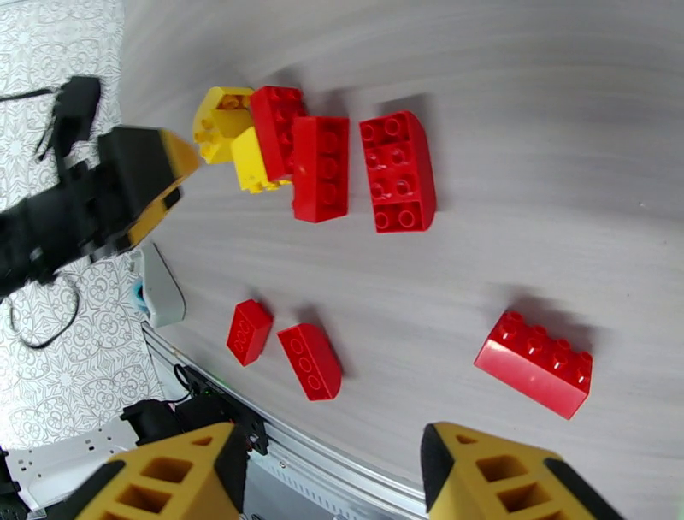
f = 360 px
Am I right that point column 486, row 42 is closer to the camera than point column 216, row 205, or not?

Yes

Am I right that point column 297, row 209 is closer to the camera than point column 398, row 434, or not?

Yes

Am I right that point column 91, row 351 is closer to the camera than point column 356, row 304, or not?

No

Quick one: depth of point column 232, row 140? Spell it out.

Two hundred fifty-two millimetres

